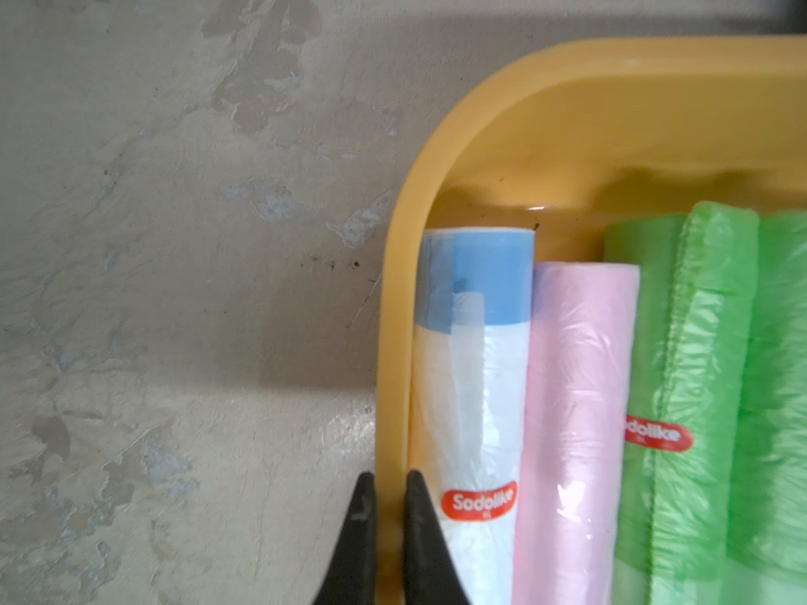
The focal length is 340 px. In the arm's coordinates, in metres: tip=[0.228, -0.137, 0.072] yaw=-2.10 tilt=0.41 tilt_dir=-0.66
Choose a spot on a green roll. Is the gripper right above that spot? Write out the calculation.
Green roll: at (791, 341)
Spot straight below the gripper: (390, 484)
Gap right in the image ≈ 0.134 m
Gap up in the image ≈ 0.033 m
Image right, in the arm's axes = (cos(yaw), sin(yaw)) = (cos(-2.10), sin(-2.10)) = (-0.505, -0.863)
Image up, in the arm's axes = (-sin(yaw), cos(yaw)) = (0.863, -0.505)
Move = gap right × image right + gap up × image up = 0.134 × (-0.505, -0.863) + 0.033 × (0.863, -0.505) = (-0.039, -0.132) m
Goal = tip + move = (0.228, -0.137) + (-0.039, -0.132) = (0.189, -0.269) m
Distance to move = √((-0.039)² + (-0.132)²) = 0.138 m
Lined up (within 0.02 m)? 0.138 ≥ 0.02, so no
